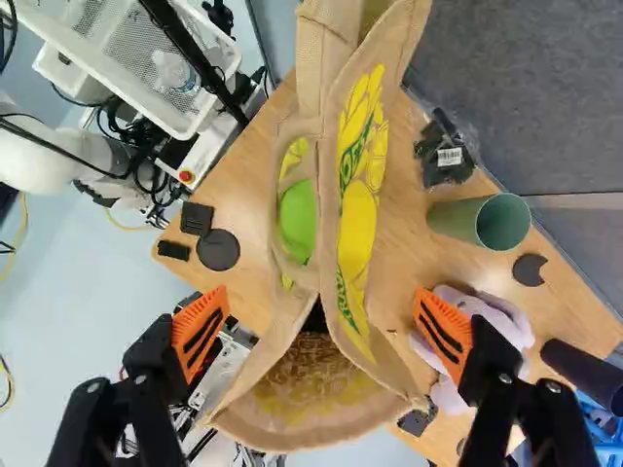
### Which object, the spot at pixel (367,390) or the bag located at (360,224), has more distance to the camera? Answer in a sentence.
From the camera's viewpoint, the farther of the spot at pixel (367,390) and the bag located at (360,224) is the bag located at (360,224).

### Which object, the spot at pixel (493,183) or the spot at pixel (364,444), has more distance to the camera? Answer in a sentence.
Comparing how far the spot at pixel (493,183) and the spot at pixel (364,444) are from the camera, the farther is the spot at pixel (364,444).

### Guess how far the spot at pixel (552,55) is from the lens. Answer in a sentence.
Judging by eye, the spot at pixel (552,55) is 27.0 centimetres from the camera.

### Along the viewing direction, how far away is the spot at pixel (419,215)? Answer in a sentence.
From the lens, the spot at pixel (419,215) is about 51.4 centimetres away.

### Figure out whether the spot at pixel (216,180) or the spot at pixel (371,399) is nearer the camera. Answer in a sentence.
Out of the spot at pixel (371,399) and the spot at pixel (216,180), closest to the camera is the spot at pixel (371,399).

